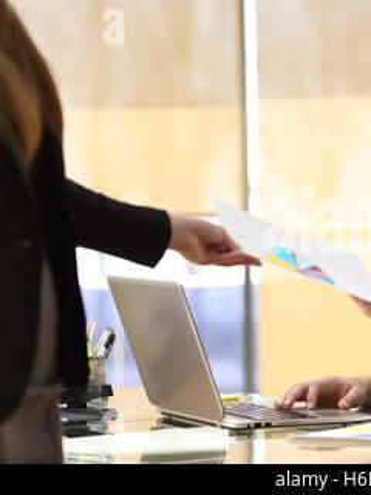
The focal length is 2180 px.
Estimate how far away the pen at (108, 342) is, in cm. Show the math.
Edges: (112, 327), (104, 358)
Actual span across the line of sight ~ 5.7 cm
Span in pixels = sqrt((112 - 104)**2 + (358 - 327)**2) = 32 px
Distance from the camera = focal length * actual span / span in pixels = 2180 * 5.7 / 32 = 388.3 cm
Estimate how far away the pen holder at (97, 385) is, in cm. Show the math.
Edges: (95, 356), (100, 408)
Actual span across the line of sight ~ 9.4 cm
Span in pixels = sqrt((100 - 95)**2 + (408 - 356)**2) = 52 px
Distance from the camera = focal length * actual span / span in pixels = 2180 * 9.4 / 52 = 394.1 cm
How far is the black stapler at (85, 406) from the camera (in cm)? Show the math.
Edges: (60, 412), (117, 412)
Actual span across the line of sight ~ 9.7 cm
Span in pixels = 117 - 60 = 57 px
Distance from the camera = focal length * actual span / span in pixels = 2180 * 9.7 / 57 = 371.0 cm
